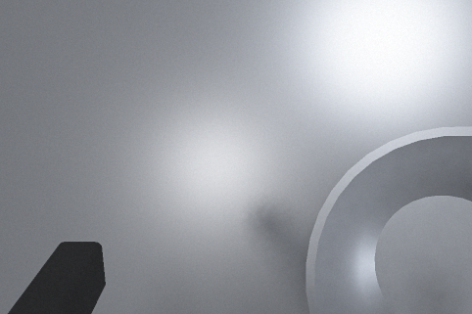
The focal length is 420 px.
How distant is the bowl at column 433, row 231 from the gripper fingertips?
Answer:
8.6 centimetres
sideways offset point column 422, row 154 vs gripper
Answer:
right: 5.1 centimetres
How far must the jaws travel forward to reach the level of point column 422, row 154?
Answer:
5.4 centimetres
